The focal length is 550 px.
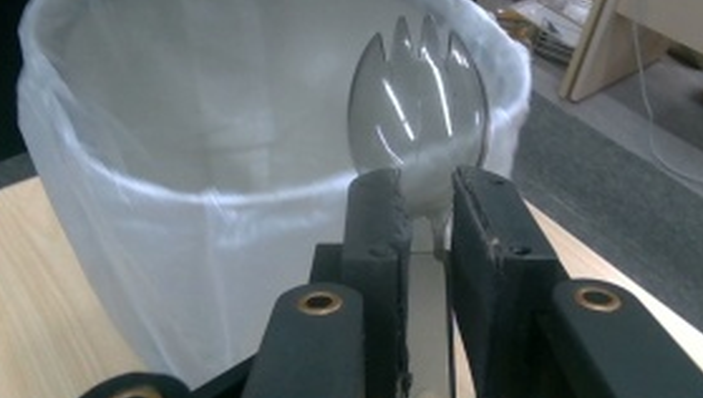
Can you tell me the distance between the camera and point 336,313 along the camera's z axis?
0.218 ft

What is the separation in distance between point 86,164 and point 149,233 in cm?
2.8

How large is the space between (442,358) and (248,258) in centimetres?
9.2

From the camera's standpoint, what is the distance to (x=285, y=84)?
34.5 centimetres

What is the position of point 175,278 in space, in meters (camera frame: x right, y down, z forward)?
(-0.055, 0.025, 0.177)

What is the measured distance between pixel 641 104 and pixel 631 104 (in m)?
0.035

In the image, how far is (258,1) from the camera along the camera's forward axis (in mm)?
307

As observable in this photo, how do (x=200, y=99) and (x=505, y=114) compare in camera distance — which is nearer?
(x=505, y=114)

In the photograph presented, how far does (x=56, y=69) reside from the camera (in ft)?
0.670

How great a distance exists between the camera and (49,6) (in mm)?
239

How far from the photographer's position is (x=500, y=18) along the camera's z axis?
6.298ft

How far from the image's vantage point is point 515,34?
1.886 m

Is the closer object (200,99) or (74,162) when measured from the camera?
(74,162)

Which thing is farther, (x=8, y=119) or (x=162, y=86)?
(x=8, y=119)

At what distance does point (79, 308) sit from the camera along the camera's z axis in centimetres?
40.9

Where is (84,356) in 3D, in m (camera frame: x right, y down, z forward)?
(-0.181, 0.107, 0.383)

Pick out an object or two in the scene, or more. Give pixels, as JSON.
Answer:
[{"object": "clear plastic spork", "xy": [417, 99]}]

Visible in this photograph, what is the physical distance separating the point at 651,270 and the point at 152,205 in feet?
4.300
